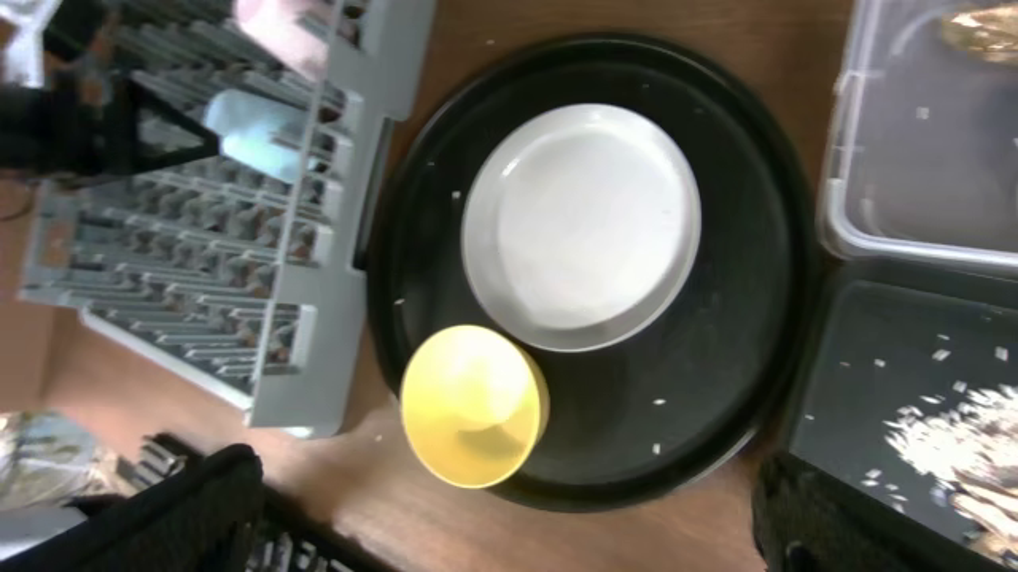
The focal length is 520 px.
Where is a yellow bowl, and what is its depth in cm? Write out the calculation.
Pixel: (474, 390)
Edges: (409, 363), (531, 450)
Apparent span = √((531 - 409)² + (450 - 363)²) = 150 px
True span ≈ 11.7 cm
Distance from the camera = focal length × true span / apparent span = 520 × 11.7 / 150 = 40.6 cm
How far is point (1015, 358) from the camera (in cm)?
28.0
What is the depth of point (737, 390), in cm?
34.4
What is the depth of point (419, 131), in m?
0.497
